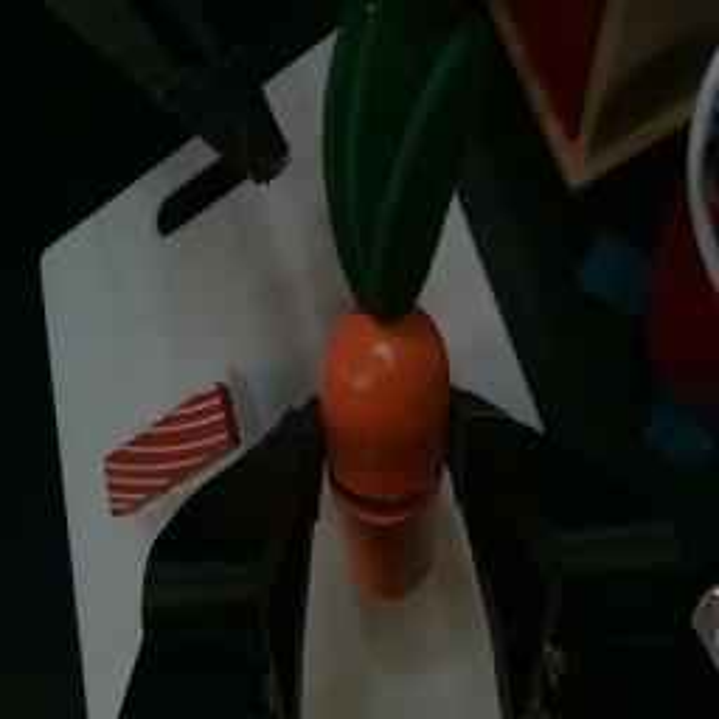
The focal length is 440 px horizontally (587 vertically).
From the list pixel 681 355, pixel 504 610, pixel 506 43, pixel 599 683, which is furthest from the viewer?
pixel 506 43

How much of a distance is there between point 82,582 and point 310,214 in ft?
0.679

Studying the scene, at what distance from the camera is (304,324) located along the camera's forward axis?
0.796ft

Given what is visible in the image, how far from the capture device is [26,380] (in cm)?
29.8

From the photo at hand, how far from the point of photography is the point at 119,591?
24.5 cm

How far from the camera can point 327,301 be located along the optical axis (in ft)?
0.792

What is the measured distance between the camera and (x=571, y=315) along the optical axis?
0.208 m

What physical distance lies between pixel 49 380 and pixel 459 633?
11.09 inches

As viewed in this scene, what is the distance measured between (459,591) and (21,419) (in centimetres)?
29.2

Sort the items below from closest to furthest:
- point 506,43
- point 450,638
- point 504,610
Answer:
1. point 504,610
2. point 450,638
3. point 506,43

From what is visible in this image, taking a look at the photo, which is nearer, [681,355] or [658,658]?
[658,658]

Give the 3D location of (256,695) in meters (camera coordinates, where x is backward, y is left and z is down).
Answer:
(-0.067, 0.016, 0.039)

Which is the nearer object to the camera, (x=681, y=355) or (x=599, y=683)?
(x=599, y=683)

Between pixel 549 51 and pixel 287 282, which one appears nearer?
pixel 549 51

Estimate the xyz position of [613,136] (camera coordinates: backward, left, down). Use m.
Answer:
(-0.201, -0.116, -0.076)

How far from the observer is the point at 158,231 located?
28.6cm

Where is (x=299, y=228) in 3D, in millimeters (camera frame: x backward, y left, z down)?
(-256, 36, -56)

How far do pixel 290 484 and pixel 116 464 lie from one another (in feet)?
0.573

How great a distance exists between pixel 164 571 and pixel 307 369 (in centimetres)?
16.8

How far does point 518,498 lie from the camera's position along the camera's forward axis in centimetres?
8.7

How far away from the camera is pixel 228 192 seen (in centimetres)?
27.6

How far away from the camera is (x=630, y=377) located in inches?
7.73

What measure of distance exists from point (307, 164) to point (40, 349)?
208 mm
